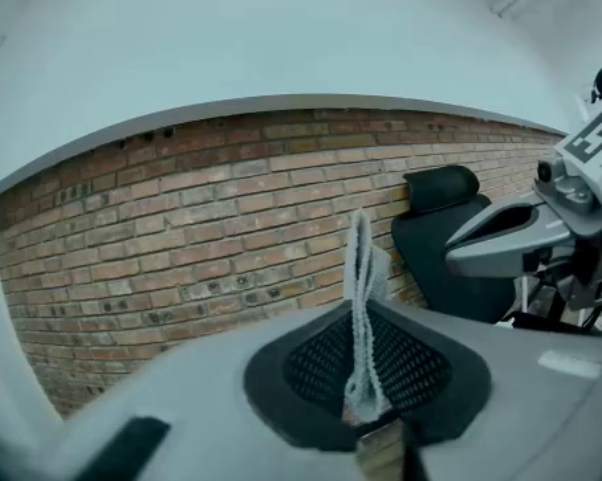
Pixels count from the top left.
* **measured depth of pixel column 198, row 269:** 63 cm
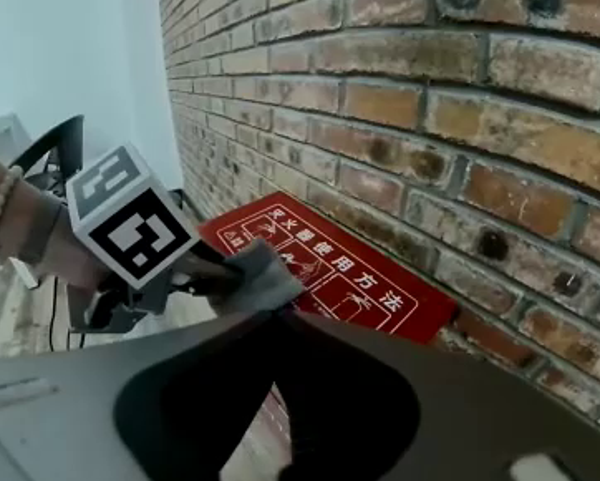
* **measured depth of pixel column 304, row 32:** 31 cm
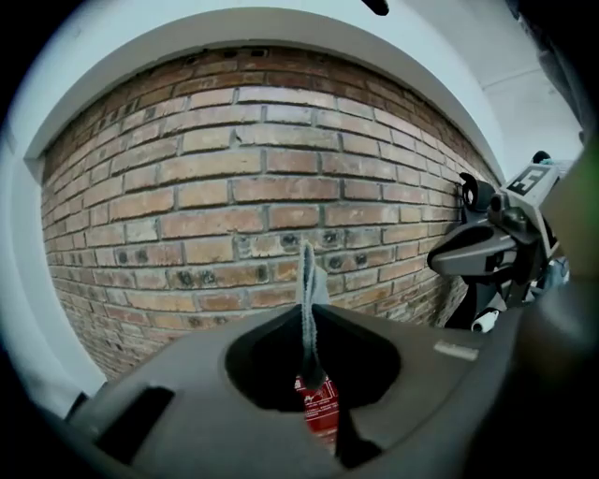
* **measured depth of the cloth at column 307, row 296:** 10 cm
